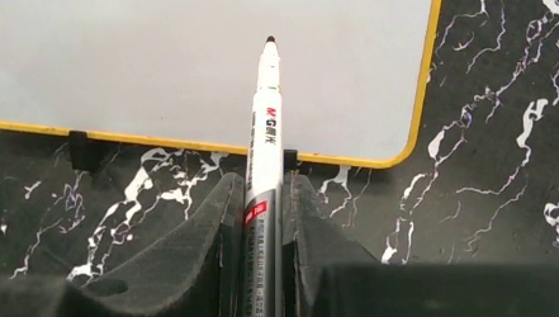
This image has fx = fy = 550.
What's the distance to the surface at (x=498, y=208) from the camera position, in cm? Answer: 41.8 cm
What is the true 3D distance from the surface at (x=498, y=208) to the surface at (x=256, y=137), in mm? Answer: 315 mm
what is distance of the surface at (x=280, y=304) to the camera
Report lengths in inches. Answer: 4.6 in
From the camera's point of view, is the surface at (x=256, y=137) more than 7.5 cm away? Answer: yes
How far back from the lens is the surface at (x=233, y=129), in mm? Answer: 405 mm
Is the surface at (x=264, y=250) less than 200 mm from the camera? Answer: yes
